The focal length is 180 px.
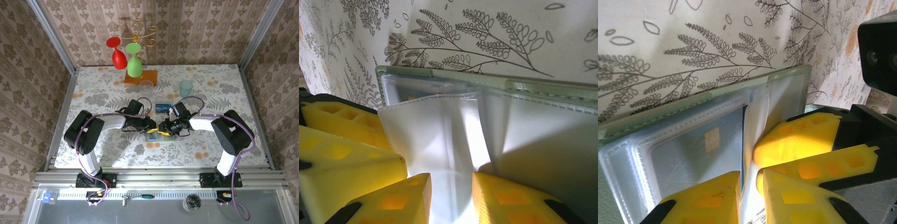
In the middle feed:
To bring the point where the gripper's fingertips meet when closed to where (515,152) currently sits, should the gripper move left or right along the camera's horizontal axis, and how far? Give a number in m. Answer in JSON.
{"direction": "right", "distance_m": 0.025}

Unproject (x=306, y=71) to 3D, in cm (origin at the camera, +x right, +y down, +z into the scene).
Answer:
(-32.7, -9.2, 41.2)

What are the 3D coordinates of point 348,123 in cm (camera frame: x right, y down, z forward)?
(-5.3, 0.6, 9.6)

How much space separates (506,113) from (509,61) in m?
0.020

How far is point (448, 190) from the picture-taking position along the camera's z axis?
10.8 cm

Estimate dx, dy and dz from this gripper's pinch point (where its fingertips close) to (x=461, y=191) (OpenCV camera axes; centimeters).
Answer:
(0.6, 0.9, 0.9)

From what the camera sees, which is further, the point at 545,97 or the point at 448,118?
the point at 448,118

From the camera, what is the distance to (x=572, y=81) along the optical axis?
0.055 m

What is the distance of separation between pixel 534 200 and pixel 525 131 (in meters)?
0.024

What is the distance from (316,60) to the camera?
0.980 feet

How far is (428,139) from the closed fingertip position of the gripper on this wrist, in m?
0.025

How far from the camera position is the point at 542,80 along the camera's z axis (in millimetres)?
60

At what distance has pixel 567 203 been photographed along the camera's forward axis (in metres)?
0.066

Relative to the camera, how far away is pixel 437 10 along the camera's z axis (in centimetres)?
8.2

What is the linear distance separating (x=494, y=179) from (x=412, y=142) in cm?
5.0

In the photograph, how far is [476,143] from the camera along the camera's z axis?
0.277 feet

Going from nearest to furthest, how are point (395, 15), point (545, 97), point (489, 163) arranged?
point (545, 97), point (489, 163), point (395, 15)

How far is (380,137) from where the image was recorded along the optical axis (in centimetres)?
10.0

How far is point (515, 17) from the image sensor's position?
2.37 inches

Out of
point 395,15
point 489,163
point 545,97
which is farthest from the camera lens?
point 395,15

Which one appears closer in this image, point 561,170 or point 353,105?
point 561,170

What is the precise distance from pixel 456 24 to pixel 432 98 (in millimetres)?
35

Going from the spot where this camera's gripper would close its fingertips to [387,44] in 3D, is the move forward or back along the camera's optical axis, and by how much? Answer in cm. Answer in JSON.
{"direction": "forward", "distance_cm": 3.0}

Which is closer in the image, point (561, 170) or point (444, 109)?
point (561, 170)

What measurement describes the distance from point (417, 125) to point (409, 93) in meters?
0.021

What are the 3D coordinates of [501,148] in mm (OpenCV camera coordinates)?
(22, 16, 78)

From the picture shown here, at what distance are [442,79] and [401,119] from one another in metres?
0.033
